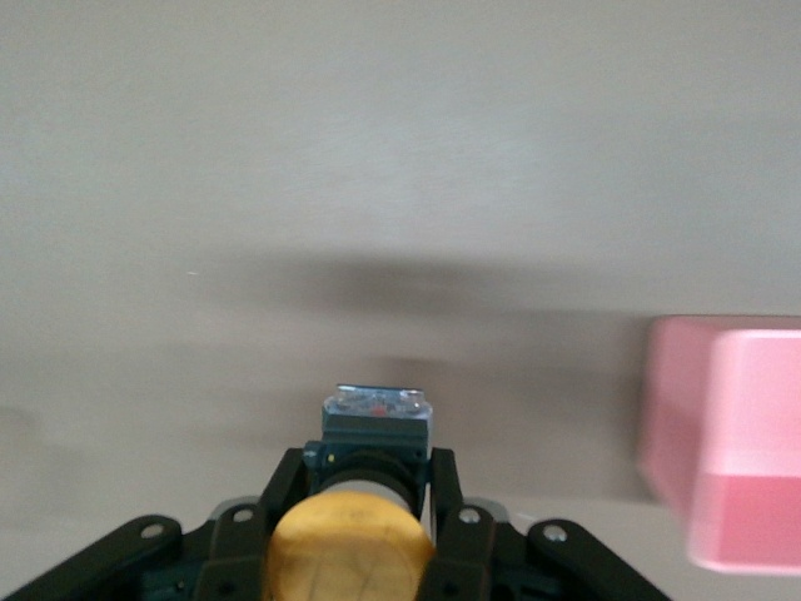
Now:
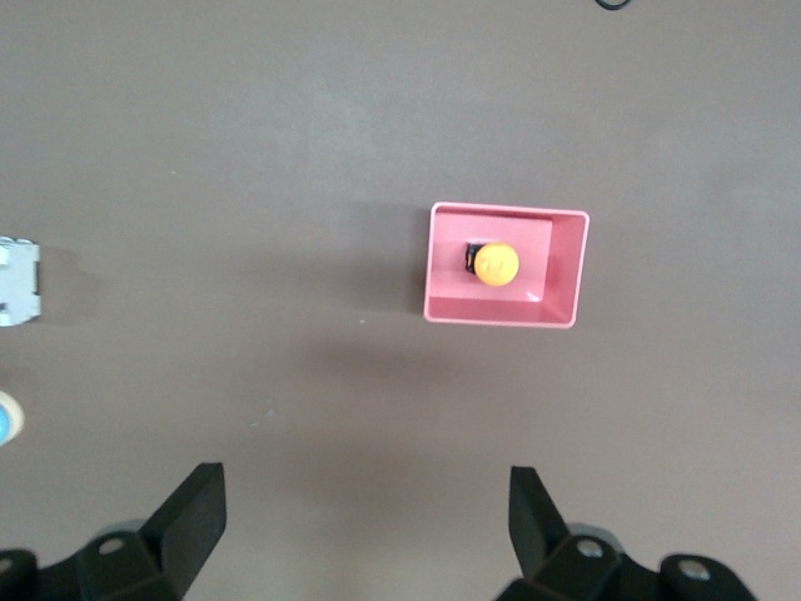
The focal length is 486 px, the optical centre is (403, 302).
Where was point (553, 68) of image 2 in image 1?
out of view
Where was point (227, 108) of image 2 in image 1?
[283, 152]
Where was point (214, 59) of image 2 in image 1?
[260, 66]
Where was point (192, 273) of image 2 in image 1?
[226, 441]
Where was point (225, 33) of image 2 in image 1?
[280, 18]
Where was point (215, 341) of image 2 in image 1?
hidden
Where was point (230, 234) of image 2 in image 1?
[292, 374]
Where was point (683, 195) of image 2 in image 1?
out of view
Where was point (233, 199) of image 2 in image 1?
[296, 313]
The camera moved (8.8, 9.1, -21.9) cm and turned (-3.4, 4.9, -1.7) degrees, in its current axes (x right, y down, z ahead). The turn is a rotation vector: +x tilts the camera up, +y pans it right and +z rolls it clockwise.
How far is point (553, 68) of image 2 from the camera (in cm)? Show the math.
Match in image 1: out of view, so can't triangulate
Depth: about 47.4 cm
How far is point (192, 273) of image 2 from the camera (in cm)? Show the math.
Match in image 1: (226, 441)
Lens distortion: small
Corrected for the turn = (226, 441) rotated by (3.4, -4.9, 1.7) degrees = (177, 409)
Shift in y = 409 - 273 = 136 px
Pixels from centre = 409 - 302 = 107 px
Depth = (focal length * move down - pixels from centre * move ahead) / shift = (486 * 9.1 - 107 * (-21.9)) / 136 = (4422.6 - (-2343.3)) / 136 = 6765.9 / 136 = 49.7 cm
